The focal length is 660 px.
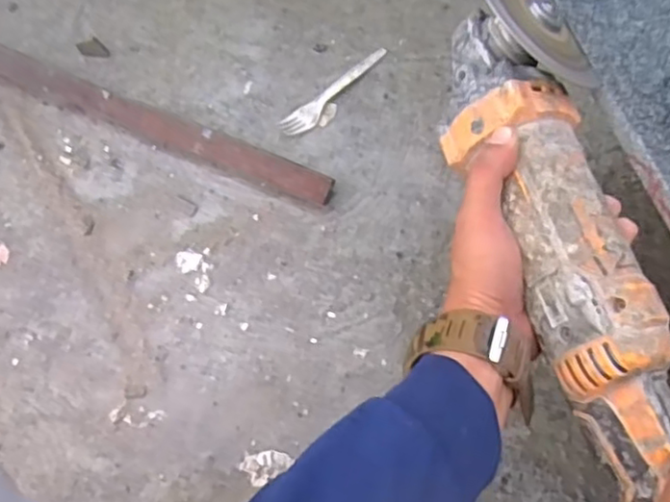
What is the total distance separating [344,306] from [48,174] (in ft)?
1.071

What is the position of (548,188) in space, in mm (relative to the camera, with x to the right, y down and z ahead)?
(117, -34, 362)

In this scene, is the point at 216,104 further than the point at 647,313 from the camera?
Yes

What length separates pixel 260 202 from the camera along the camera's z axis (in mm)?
654

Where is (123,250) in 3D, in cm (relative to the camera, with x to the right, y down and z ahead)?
(-20.3, 0.0, 63.6)

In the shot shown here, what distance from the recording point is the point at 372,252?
2.079 ft

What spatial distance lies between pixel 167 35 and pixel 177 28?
0.045ft

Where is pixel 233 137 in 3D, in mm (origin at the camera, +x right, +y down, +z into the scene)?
(-100, -113, 654)

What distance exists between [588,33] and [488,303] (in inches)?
7.24

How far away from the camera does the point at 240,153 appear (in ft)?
2.119

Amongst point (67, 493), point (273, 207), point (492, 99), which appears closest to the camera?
point (492, 99)

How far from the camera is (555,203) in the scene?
14.11 inches

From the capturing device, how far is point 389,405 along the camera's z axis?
32.9 cm

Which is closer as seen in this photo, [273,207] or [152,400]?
[152,400]

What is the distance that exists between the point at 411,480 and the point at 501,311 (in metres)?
0.108

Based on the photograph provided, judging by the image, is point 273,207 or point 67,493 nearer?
point 67,493

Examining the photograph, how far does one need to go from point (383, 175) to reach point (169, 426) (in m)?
0.310

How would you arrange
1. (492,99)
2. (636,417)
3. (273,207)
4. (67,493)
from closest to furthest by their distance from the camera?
(636,417)
(492,99)
(67,493)
(273,207)

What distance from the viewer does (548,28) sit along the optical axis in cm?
39.3

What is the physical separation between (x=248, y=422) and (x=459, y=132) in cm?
32.6

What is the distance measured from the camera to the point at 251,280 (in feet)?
2.055

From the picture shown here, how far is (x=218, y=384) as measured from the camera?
1.959ft

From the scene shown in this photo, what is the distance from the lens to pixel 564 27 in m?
0.401
